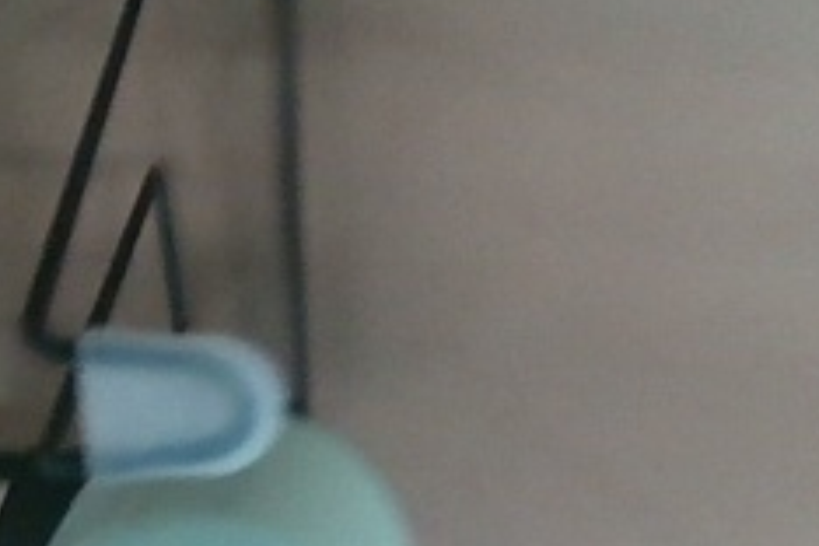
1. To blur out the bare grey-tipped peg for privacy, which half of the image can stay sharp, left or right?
Right.
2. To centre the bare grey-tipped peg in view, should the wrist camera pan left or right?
Left.
